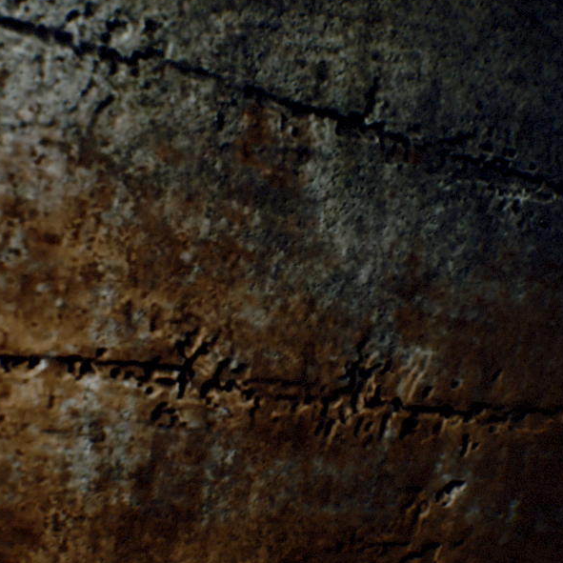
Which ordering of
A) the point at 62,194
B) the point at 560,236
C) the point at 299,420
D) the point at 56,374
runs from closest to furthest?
the point at 62,194 < the point at 56,374 < the point at 299,420 < the point at 560,236

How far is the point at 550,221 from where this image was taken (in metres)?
0.44

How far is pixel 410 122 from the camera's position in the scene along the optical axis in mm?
378

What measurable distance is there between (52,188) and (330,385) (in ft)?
1.28

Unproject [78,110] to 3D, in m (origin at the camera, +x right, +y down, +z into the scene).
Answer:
(-0.21, -0.17, 0.31)

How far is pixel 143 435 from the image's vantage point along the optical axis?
36cm

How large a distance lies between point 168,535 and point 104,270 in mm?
340

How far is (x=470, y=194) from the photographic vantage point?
41 centimetres

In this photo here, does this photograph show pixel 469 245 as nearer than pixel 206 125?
No

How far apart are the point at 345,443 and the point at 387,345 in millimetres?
146

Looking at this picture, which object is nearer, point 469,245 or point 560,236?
point 469,245

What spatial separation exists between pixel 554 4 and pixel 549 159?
0.64 ft

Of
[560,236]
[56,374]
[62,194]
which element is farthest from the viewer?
[560,236]

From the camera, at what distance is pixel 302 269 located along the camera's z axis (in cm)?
38

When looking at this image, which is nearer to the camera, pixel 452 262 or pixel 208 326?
pixel 208 326

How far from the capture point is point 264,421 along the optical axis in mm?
393

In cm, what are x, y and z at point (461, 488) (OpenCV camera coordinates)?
(27, 31, 47)

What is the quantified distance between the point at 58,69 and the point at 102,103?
0.05m

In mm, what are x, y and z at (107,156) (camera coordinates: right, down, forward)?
(-184, -132, 316)

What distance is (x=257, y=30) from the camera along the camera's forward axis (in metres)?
0.33

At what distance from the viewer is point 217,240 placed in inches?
13.8

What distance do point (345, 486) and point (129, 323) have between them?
14.3 inches

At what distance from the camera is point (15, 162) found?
0.99 ft
